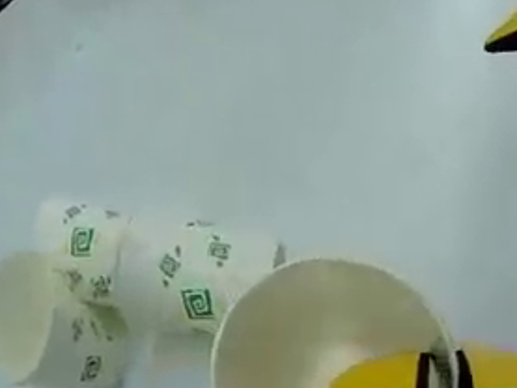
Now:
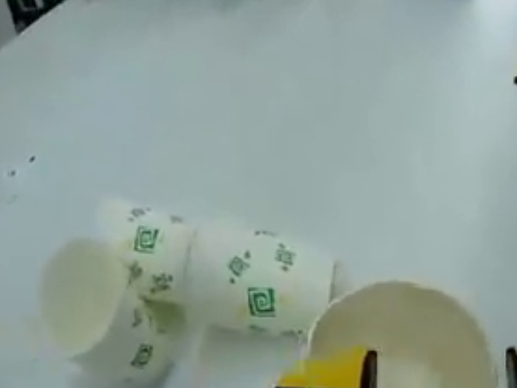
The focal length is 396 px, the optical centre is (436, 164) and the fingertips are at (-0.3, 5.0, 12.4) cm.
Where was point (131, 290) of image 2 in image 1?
[73, 297]
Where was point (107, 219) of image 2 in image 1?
[44, 223]
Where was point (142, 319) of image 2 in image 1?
[84, 330]
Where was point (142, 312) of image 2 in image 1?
[84, 321]
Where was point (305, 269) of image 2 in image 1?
[241, 263]
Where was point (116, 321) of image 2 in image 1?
[53, 338]
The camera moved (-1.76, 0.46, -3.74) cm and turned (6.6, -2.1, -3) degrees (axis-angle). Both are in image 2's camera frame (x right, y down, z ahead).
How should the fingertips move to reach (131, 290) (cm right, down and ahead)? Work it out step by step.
In image 1: (73, 297)
Lens distortion: too large to triangulate
Depth by eye ≈ 15.9 cm
Right of the camera ≈ -16.5 cm
Down from the camera ≈ 6.8 cm
From the fingertips = (right, down, depth) − fingertips = (-16.5, 6.8, 15.9) − (-0.3, 5.0, 12.4) = (-16.2, 1.8, 3.5) cm
Between the fingers? no
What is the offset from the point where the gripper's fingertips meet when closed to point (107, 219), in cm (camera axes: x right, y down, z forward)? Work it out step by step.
In image 1: (44, 223)
Lens distortion: too large to triangulate
Depth by eye ≈ 18.5 cm
Right of the camera ≈ -21.0 cm
Down from the camera ≈ 3.5 cm
From the fingertips = (right, down, depth) − fingertips = (-21.0, 3.5, 18.5) − (-0.3, 5.0, 12.4) = (-20.7, -1.5, 6.1) cm
Between the fingers? no
